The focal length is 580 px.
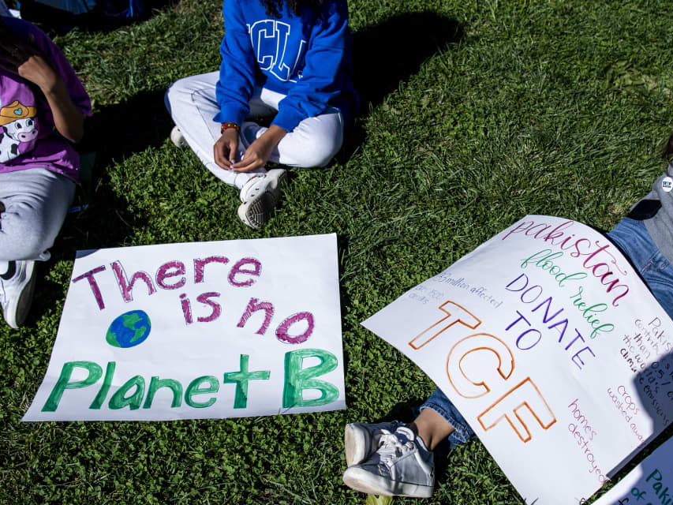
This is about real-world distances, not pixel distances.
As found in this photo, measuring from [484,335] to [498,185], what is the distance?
1.08 meters

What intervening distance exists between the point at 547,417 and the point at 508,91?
1.99m

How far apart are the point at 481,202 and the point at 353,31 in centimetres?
154

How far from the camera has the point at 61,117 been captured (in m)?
2.66

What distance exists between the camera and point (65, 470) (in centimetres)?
222

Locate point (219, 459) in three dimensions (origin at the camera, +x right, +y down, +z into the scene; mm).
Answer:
(-432, 773, 2185)

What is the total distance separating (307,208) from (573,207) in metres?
1.30

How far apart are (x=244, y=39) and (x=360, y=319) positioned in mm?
1468

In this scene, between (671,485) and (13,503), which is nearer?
(671,485)

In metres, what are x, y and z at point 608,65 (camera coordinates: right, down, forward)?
(1.60, -1.10, 3.27)

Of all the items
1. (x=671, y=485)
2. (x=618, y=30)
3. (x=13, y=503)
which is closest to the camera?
(x=671, y=485)

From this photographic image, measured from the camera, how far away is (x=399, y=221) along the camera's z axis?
2.76 m

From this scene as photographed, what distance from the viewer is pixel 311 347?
2.36 metres

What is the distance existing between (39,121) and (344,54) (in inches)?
56.2

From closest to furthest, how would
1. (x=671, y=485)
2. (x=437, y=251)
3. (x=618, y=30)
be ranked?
(x=671, y=485)
(x=437, y=251)
(x=618, y=30)

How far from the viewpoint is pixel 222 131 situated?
2812 mm

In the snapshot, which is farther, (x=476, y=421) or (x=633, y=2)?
(x=633, y=2)

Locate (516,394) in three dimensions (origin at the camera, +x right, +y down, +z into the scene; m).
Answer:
(0.60, 0.47, 1.88)

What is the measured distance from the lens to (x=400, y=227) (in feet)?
8.98

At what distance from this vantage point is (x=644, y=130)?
297 centimetres

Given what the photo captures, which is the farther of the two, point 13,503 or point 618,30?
point 618,30

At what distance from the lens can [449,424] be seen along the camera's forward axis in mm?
2048

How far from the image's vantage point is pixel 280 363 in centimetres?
233
